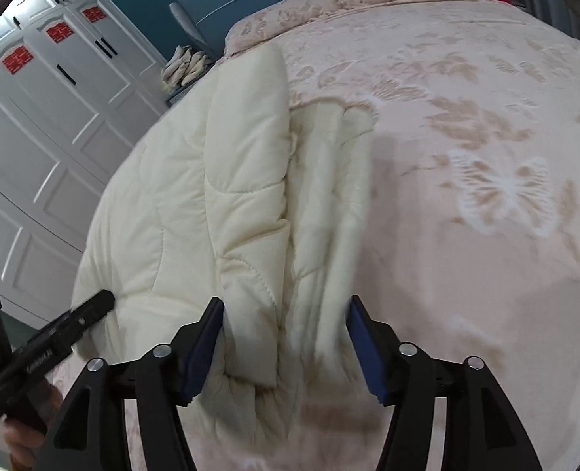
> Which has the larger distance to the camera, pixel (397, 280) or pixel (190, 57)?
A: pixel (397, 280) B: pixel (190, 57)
B
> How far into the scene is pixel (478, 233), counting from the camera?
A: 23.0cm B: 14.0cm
B
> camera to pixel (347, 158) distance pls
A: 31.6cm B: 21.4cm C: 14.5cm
C
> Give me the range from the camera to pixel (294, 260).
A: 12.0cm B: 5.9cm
A
